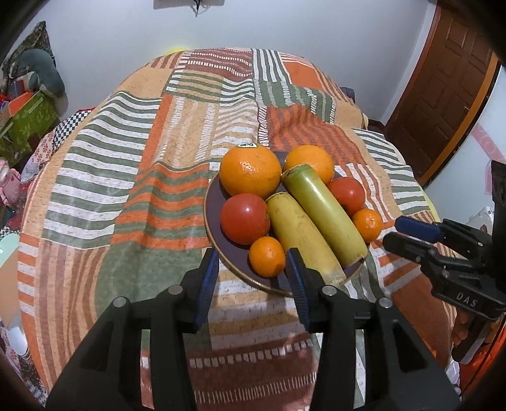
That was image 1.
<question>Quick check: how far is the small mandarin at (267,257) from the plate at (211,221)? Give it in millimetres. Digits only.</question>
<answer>66</answer>
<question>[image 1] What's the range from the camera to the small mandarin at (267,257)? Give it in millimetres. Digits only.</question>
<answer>148</answer>
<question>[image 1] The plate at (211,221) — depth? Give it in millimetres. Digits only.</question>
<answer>182</answer>
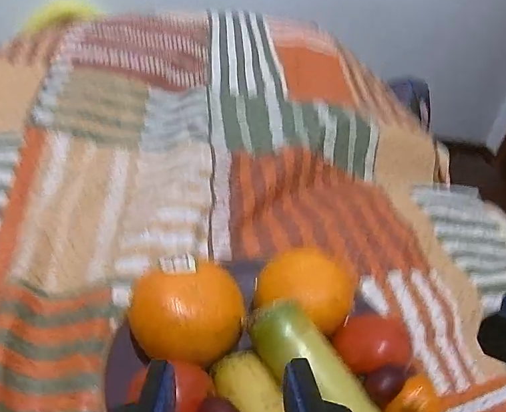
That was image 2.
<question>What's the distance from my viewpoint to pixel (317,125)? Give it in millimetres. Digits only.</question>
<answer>470</answer>
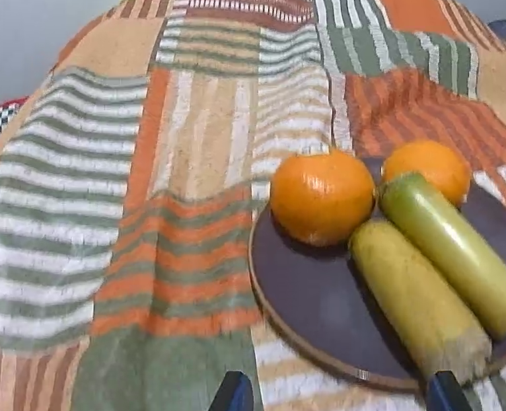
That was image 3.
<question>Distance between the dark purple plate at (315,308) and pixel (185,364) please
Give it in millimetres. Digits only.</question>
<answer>79</answer>
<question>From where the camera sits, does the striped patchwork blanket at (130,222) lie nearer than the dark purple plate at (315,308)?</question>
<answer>No.</answer>
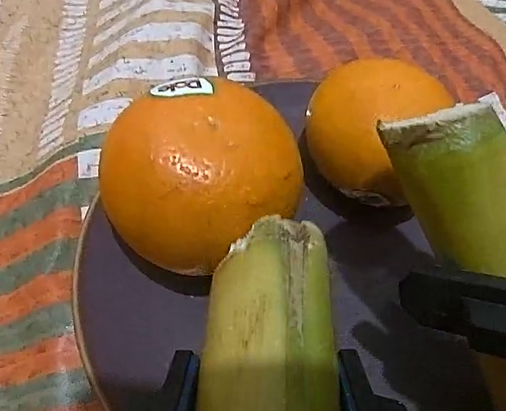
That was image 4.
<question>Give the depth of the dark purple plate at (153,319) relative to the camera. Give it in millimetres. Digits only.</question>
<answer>137</answer>
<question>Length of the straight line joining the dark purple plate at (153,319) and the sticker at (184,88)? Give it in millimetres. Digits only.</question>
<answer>74</answer>
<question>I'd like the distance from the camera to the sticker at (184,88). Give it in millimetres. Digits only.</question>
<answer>133</answer>
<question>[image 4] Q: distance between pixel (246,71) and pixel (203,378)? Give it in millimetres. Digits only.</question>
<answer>162</answer>
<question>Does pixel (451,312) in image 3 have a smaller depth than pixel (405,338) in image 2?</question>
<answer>Yes.</answer>
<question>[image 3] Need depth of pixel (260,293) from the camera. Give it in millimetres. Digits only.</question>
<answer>223</answer>
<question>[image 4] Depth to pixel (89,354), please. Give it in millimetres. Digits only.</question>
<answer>122</answer>
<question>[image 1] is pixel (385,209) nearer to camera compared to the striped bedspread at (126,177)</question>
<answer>No.</answer>
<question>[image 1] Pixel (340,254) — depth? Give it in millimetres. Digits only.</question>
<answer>162</answer>
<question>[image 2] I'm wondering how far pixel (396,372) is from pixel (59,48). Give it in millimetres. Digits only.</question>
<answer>492</answer>
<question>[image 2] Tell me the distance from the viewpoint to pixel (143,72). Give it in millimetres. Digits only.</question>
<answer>469</answer>
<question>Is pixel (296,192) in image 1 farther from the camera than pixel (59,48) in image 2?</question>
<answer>No.</answer>
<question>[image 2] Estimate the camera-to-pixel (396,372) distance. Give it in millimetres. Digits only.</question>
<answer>191</answer>
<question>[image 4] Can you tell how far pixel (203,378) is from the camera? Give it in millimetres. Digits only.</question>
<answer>96</answer>
